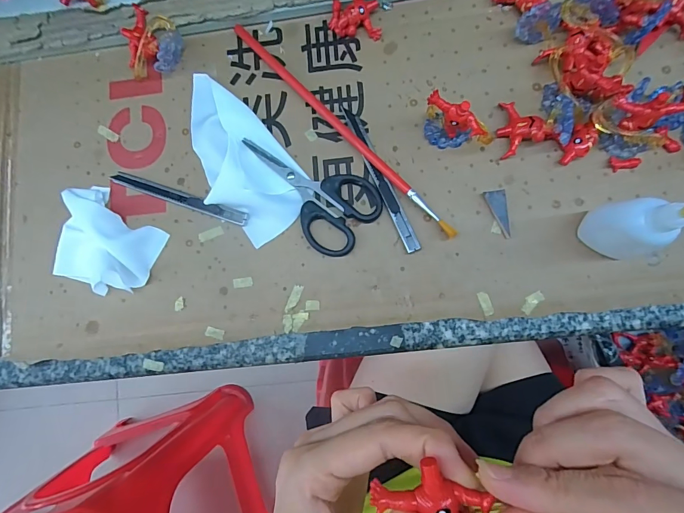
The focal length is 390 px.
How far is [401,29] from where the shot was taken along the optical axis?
0.336 metres

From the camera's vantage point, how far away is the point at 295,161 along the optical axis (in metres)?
0.327

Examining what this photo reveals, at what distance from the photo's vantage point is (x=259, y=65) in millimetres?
342

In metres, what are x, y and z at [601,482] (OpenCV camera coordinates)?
(0.086, 0.075, 0.128)

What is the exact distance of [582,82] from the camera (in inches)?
11.19

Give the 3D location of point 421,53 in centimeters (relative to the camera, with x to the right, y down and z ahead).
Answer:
(6.8, -17.4, 33.2)

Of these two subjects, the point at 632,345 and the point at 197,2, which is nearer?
the point at 197,2

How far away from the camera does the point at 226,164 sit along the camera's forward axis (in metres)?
0.312

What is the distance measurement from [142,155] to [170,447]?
2.062 feet

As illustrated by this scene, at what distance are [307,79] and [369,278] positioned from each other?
0.181 m

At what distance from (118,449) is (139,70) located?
3.572 ft

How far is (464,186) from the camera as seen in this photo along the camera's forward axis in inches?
12.36

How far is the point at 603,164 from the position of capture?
0.306 meters

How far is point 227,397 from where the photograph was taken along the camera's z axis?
3.333ft

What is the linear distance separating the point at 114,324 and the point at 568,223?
0.377 metres

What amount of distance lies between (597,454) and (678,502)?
2.3 cm

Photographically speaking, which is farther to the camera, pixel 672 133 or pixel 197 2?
pixel 197 2

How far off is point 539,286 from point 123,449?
46.51 inches

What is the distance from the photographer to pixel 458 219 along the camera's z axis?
0.311 m

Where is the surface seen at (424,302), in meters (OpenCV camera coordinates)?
(0.065, 0.036, 0.306)

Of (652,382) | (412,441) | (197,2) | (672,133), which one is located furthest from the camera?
(652,382)

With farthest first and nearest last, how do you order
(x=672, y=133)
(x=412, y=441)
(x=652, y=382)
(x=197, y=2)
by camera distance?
(x=652, y=382)
(x=197, y=2)
(x=672, y=133)
(x=412, y=441)
